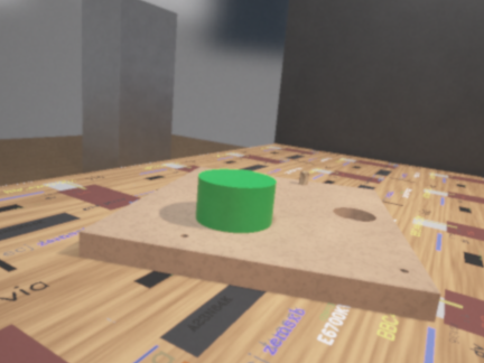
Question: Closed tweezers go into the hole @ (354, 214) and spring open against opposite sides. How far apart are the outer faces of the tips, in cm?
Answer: 3.5

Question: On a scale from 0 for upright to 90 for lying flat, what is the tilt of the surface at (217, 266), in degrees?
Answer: 0

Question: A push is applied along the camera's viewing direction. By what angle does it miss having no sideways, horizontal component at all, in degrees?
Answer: 76

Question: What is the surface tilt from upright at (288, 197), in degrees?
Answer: 90

